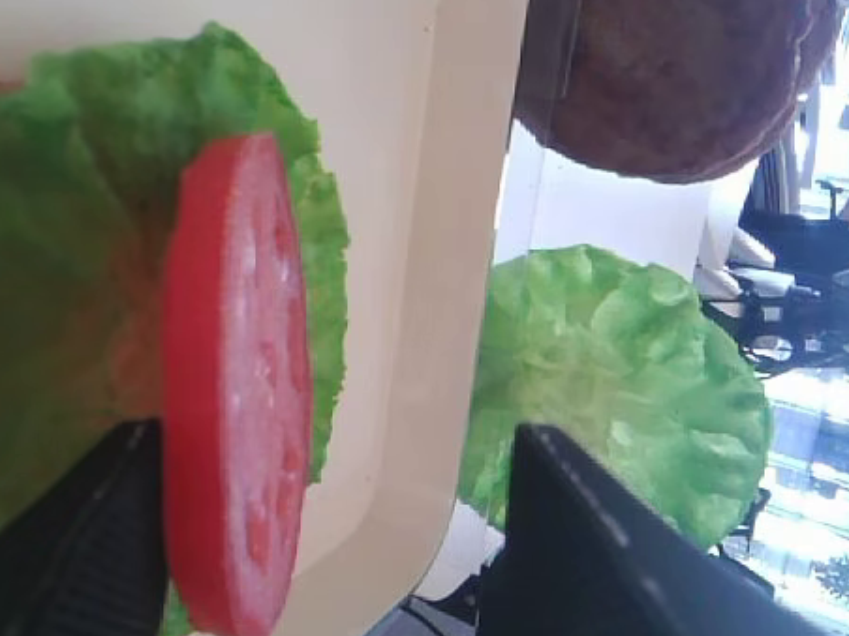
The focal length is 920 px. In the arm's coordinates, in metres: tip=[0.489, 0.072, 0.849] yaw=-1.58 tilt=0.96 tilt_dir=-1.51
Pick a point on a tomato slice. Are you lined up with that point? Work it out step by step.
Tomato slice: at (233, 306)
Spot straight below the gripper: (73, 364)
Error right in the image ≈ -0.009 m, after correcting for the viewing angle (in raw pixels, the point is right of the landing spot)
Error up in the image ≈ 0.022 m
Image right, in the arm's axes = (cos(yaw), sin(yaw)) = (cos(-1.58), sin(-1.58)) = (-0.009, -1.000)
Image up, in the arm's axes = (-sin(yaw), cos(yaw)) = (1.000, -0.009)
Move = error right × image right + error up × image up = -0.009 × (-0.009, -1.000) + 0.022 × (1.000, -0.009) = (0.022, 0.009) m
New position = tip + move = (0.489, 0.072) + (0.022, 0.009) = (0.511, 0.081) m
Distance to move = √(0.022² + 0.009²) = 0.024 m
Lined up (within 0.02 m)? 0.024 ≥ 0.02, so no
